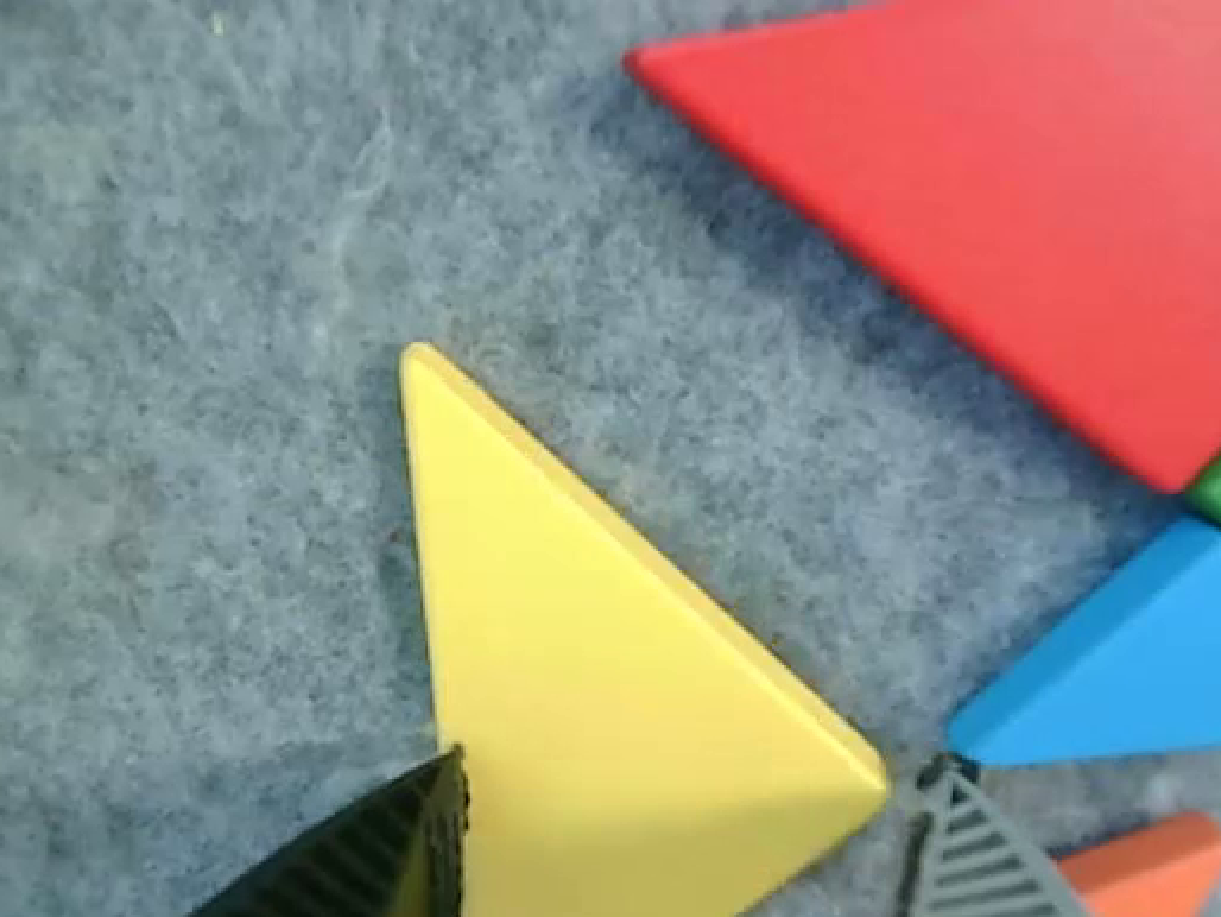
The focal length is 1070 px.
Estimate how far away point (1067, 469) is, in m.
0.115
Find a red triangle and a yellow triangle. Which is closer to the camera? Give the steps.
Red triangle: at (1046, 167), depth ≈ 9.4 cm
Yellow triangle: at (656, 773), depth ≈ 11.7 cm
Depths: 9.4 < 11.7
Closer: red triangle
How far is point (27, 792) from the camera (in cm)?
13.1
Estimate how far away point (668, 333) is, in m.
0.109
